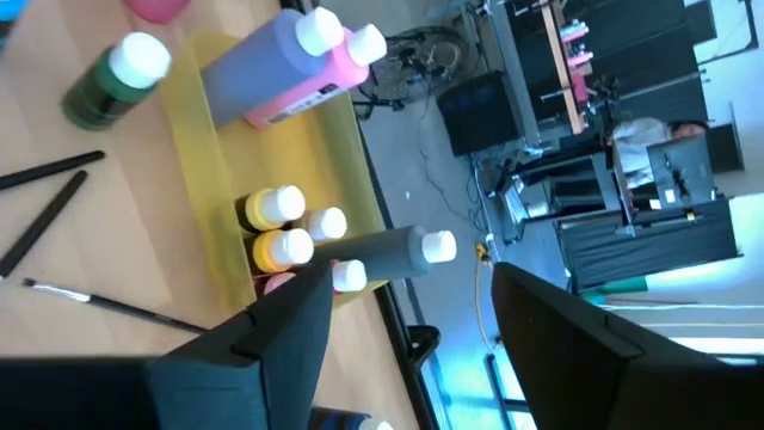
What depth does the camera see the yellow tray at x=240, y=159 at? Answer in a sentence.
Looking through the camera, the yellow tray is about 15.2 inches away.
Sideways, where's the yellow tray compared to the fingertips? Answer in a sentence.
The lateral move that lines the hand up with the yellow tray is 5.9 inches left.
